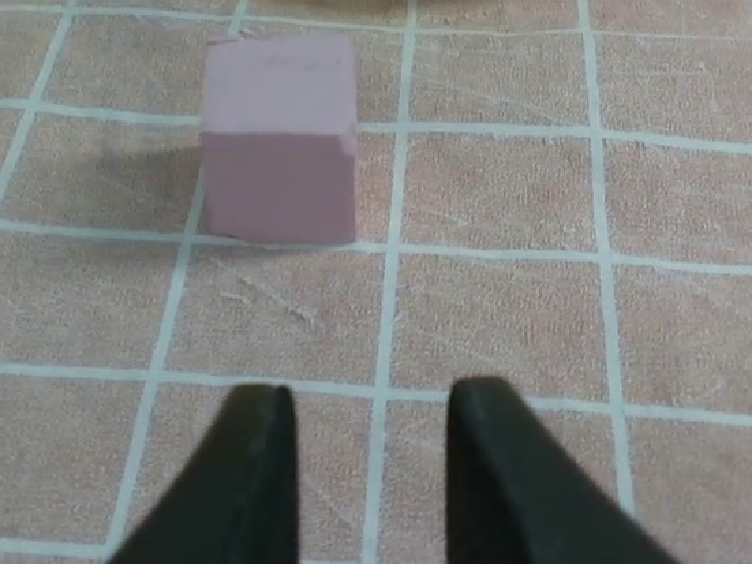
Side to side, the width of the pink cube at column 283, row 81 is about 34 millimetres.
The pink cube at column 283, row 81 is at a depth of 278 millimetres.
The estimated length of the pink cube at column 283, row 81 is 48 millimetres.
